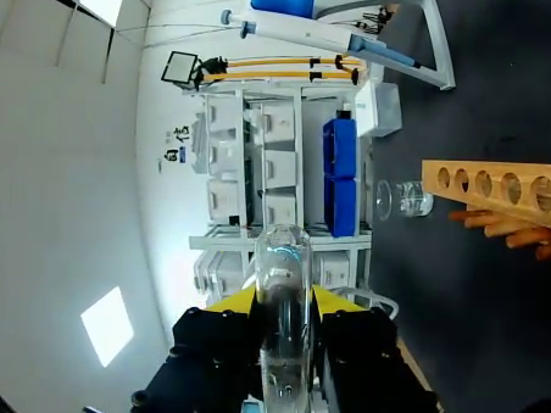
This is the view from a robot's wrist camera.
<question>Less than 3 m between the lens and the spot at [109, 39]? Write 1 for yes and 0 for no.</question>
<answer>1</answer>
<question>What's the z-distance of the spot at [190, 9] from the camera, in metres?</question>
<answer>2.130 m.</answer>
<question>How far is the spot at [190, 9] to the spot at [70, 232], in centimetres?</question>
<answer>255.0 cm.</answer>
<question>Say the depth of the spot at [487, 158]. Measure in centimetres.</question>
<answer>22.0 cm.</answer>
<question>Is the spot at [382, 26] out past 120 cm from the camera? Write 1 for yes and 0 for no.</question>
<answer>1</answer>
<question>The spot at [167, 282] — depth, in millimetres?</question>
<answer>2659 mm.</answer>
